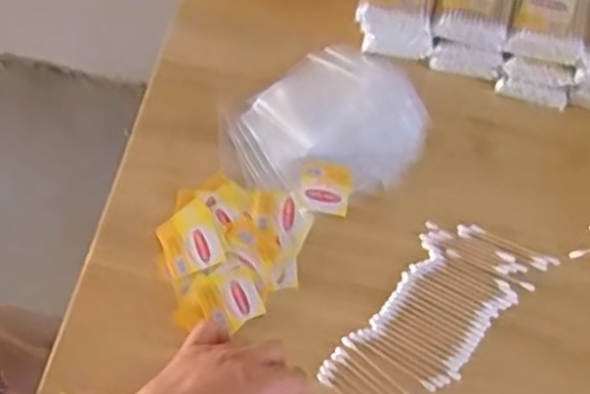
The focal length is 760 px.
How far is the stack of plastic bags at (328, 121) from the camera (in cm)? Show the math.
Edges: (229, 121), (429, 120)
Real size ~ 16.8 cm
Apparent size = sqrt((429 - 229)**2 + (121 - 120)**2) = 200 px
Depth = focal length * real size / apparent size = 760 * 16.8 / 200 = 63.8 cm
